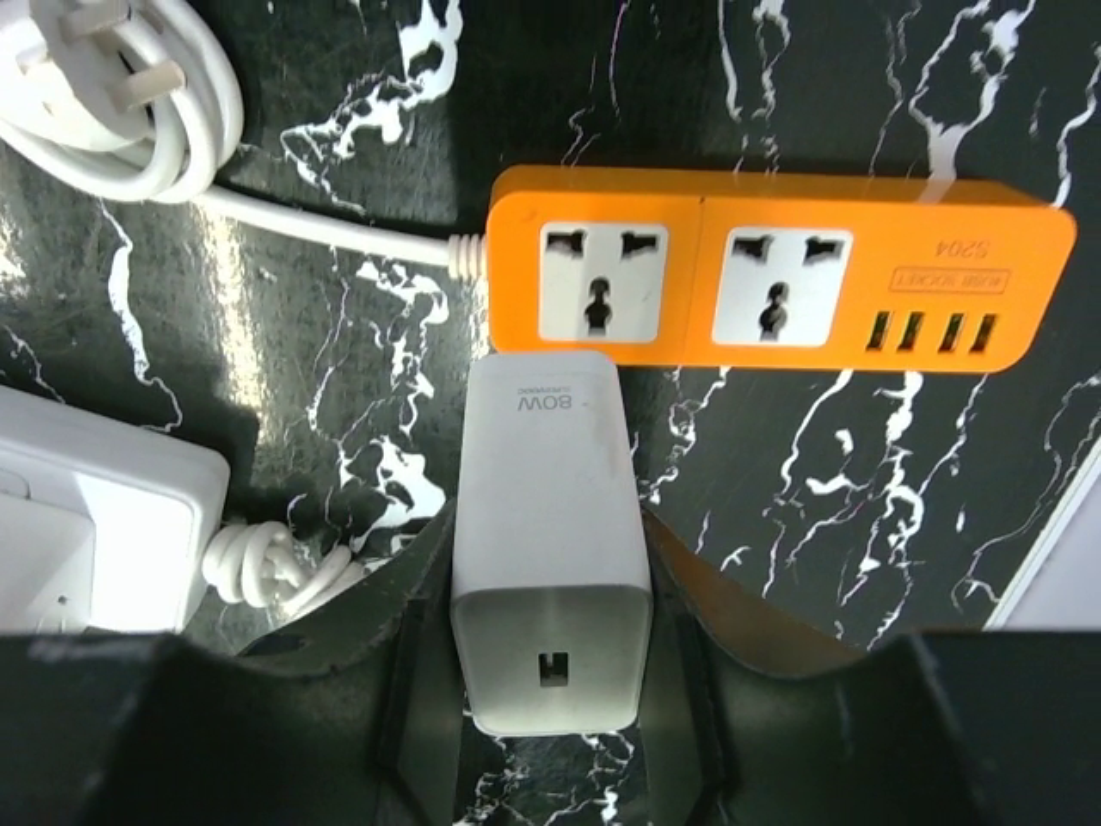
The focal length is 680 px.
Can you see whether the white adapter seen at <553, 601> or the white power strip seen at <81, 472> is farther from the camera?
white power strip
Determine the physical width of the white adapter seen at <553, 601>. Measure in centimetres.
3.2
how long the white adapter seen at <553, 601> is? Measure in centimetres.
7.4
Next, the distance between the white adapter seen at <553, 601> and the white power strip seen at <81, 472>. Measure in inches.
7.3
